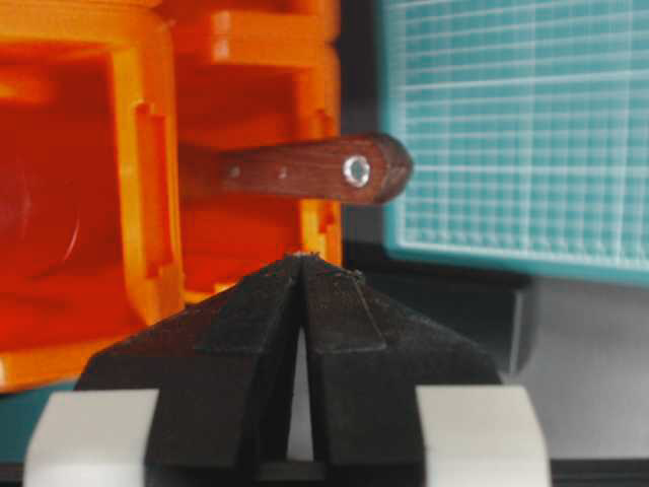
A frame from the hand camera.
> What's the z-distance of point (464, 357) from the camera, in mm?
91mm, roughly.
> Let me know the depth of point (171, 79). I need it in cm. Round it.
20cm.
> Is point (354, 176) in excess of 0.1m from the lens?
Yes.
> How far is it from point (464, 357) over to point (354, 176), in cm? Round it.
Somewhere around 15cm.
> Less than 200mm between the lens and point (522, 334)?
Yes.
